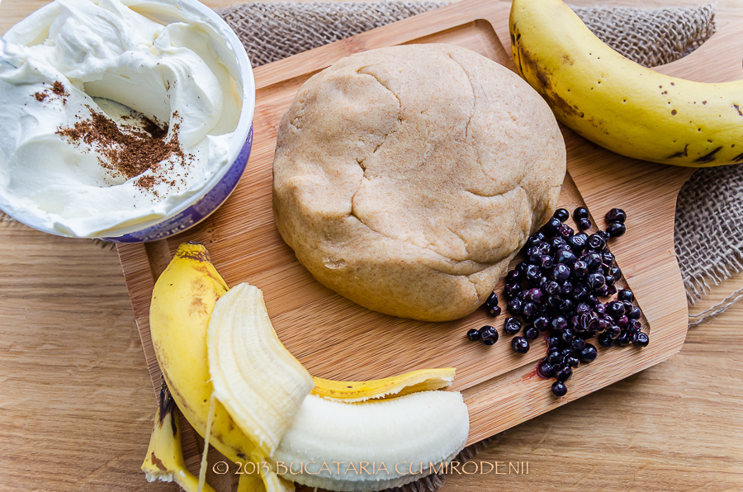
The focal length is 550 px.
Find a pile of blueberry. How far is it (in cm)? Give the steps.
Location: (566, 296)
Edge pixels: (541, 376), (609, 210)
Size in pixels = √((609 - 541)² + (376 - 210)²) = 179 px
Physical size ≈ 7.9 cm
Distance from the camera = focal length · physical size / size in pixels = 550 · 7.9 / 179 = 24.3 cm
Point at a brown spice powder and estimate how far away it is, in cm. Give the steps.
Location: (127, 146)
Edge pixels: (58, 130), (183, 161)
Size in pixels = √((183 - 58)² + (161 - 130)²) = 129 px
Physical size ≈ 5.1 cm
Distance from the camera = focal length · physical size / size in pixels = 550 · 5.1 / 129 = 21.7 cm
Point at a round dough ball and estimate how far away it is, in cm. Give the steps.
Location: (414, 176)
Edge pixels: (276, 223), (558, 129)
Size in pixels = √((558 - 276)² + (223 - 129)²) = 297 px
Physical size ≈ 12.4 cm
Distance from the camera = focal length · physical size / size in pixels = 550 · 12.4 / 297 = 23.0 cm
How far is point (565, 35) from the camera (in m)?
0.246
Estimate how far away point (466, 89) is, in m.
0.231
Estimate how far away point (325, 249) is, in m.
0.229
